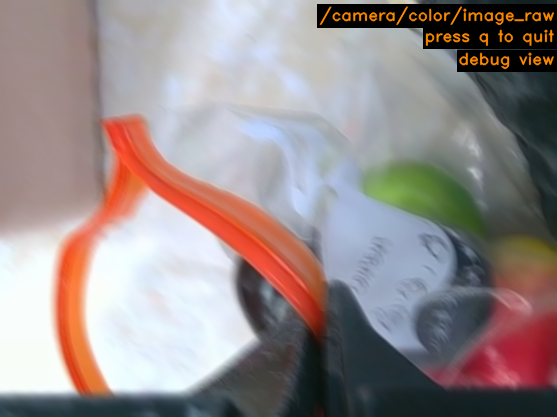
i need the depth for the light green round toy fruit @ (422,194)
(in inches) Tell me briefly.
11.1 in.

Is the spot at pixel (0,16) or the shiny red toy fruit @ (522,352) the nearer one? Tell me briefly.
The shiny red toy fruit @ (522,352) is nearer.

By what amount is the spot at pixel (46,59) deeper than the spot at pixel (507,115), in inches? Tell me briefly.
My estimate is 4.2 in.

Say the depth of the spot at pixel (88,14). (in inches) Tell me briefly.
15.8 in, roughly.

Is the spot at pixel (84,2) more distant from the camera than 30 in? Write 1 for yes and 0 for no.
0

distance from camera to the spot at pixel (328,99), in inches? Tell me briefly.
Somewhere near 13.8 in.

